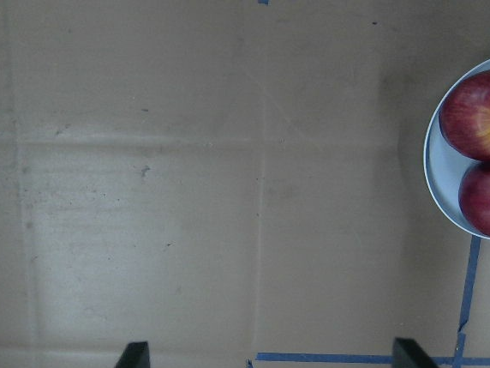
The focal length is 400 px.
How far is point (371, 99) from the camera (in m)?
0.390
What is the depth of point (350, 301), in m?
0.431
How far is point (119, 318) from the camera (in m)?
0.436
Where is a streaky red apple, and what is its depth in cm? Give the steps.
Position in the image: (475, 111)
Edge pixels: (475, 75), (475, 159)
Size in pixels = 159 - 75 = 84 px
Physical size ≈ 7.2 cm
Distance = focal length × physical size / size in pixels = 400 × 7.2 / 84 = 34.3 cm
